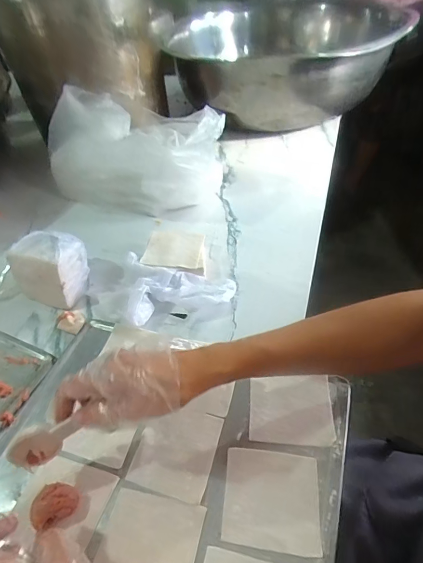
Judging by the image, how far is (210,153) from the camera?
557mm

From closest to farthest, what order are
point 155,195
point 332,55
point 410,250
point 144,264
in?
point 144,264 → point 155,195 → point 332,55 → point 410,250

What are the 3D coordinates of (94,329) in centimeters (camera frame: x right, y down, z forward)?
(-15.1, 6.3, 47.6)

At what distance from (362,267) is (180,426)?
1433 mm

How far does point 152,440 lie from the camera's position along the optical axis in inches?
14.78

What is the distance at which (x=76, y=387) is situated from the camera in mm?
297

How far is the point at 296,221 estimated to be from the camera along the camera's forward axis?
61.8cm

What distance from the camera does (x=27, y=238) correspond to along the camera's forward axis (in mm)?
512

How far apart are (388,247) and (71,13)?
1.484 meters

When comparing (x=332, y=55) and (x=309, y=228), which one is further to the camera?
(x=332, y=55)

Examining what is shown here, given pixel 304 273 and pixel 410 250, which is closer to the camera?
pixel 304 273

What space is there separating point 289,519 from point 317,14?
1179 millimetres

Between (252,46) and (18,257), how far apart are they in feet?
2.854

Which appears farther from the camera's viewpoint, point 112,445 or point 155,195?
point 155,195

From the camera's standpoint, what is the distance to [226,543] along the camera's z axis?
30.9cm

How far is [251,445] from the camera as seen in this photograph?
0.362 meters

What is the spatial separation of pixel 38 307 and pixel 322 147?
2.065 feet

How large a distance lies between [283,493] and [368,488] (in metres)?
0.140

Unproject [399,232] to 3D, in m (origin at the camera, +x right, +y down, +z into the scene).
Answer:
(0.836, -0.217, 1.636)

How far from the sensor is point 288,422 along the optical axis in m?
0.372

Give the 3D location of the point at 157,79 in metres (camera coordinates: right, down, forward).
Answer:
(-0.102, -0.380, 0.693)

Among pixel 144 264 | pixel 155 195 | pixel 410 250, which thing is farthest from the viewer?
pixel 410 250

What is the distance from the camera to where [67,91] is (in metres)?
0.585
